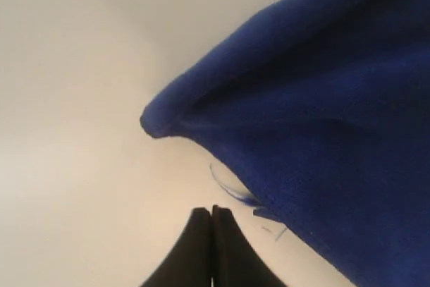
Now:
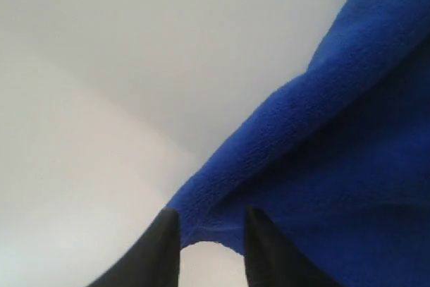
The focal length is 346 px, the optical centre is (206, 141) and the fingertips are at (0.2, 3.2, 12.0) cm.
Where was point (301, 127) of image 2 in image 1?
[278, 42]
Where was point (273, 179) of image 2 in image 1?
[245, 85]
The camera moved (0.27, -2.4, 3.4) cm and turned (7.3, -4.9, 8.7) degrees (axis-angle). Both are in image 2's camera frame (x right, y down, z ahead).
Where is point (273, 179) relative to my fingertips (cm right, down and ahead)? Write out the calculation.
In image 1: (245, 85)
Lens distortion: small
Corrected for the turn = (245, 85) rotated by (-7.3, 4.9, -8.7) degrees = (269, 122)
Shift in y = 122 − 179 = -57 px
Pixels from centre = 122 − 141 = -19 px
Depth = (focal length × move down − pixels from centre × move ahead) ÷ shift = (346 × (-2.4) − (-19) × 3.4) ÷ (-57) = (-830.4 − (-64.6)) ÷ (-57) = -765.8 ÷ (-57) = 13.4 cm
Right of the camera = (x − centre x) × depth ÷ focal length = (273 − 206) × 13.4 ÷ 346 = 2.6 cm
Down from the camera = (y − centre y) × depth ÷ focal length = (179 − 141) × 13.4 ÷ 346 = 1.5 cm
Offset = (right, down, depth) − fingertips = (2.6, 1.5, 13.4) − (0.2, 3.2, 12.0) = (2.4, -1.7, 1.4) cm
Between the fingers? no
